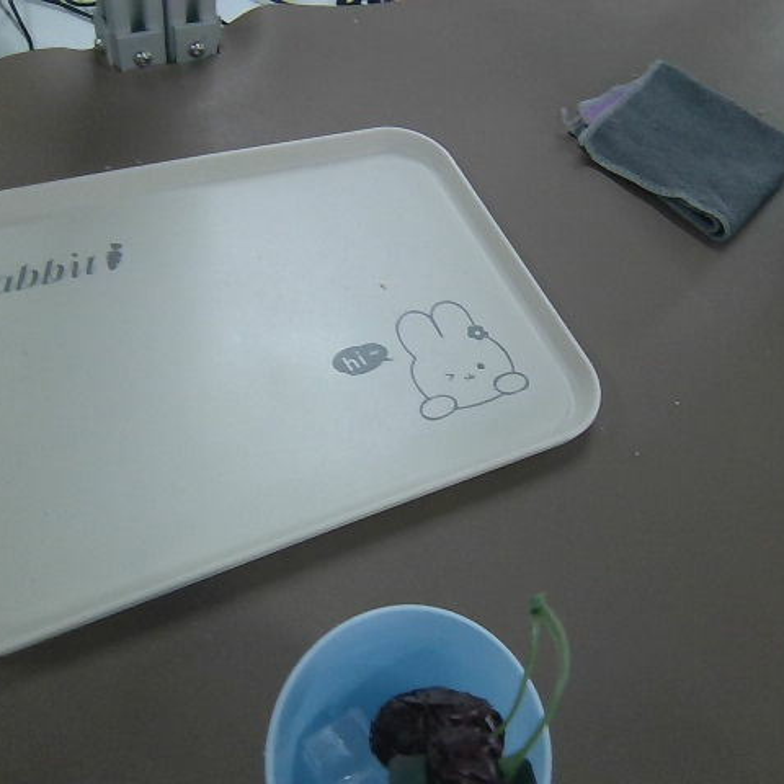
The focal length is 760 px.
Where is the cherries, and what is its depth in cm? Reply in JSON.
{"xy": [440, 729], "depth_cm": 20.3}
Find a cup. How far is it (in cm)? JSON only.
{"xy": [322, 694], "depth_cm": 23.2}
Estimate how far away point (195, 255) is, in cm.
38.4
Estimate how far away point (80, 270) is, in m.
0.37
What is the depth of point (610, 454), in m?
0.37
